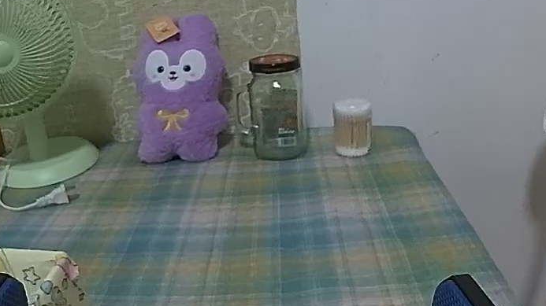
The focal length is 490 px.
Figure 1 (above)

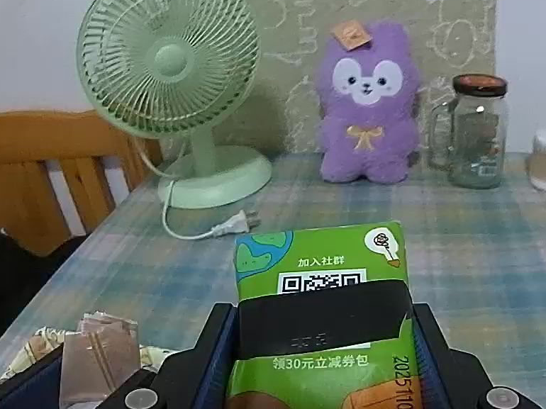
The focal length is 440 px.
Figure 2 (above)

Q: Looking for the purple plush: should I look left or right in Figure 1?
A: left
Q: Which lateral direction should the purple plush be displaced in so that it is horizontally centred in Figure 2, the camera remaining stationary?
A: left
